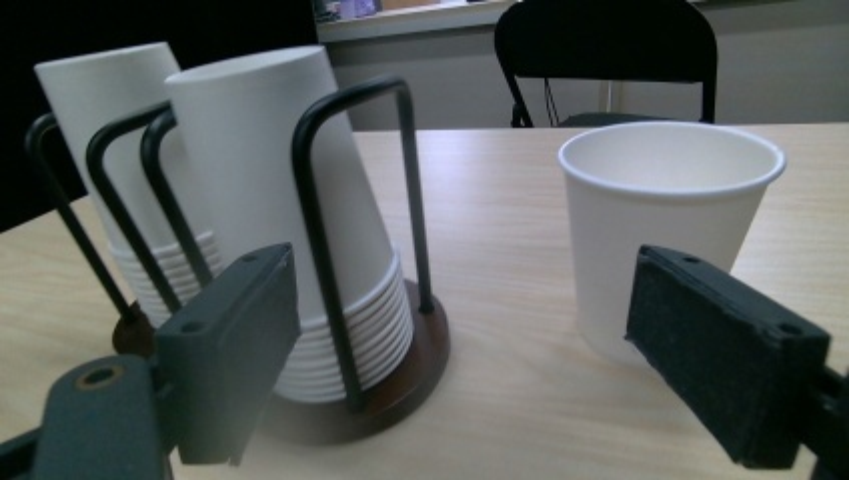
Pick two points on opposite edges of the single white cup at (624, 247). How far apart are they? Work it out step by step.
Actual size ≈ 10.5 cm
Edge pixels: (581, 329), (691, 122)
Size in the image = √((691 - 581)² + (329 - 122)²) = 234 px
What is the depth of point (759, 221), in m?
0.28
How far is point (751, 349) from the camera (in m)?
0.07
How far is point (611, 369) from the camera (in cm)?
19.4
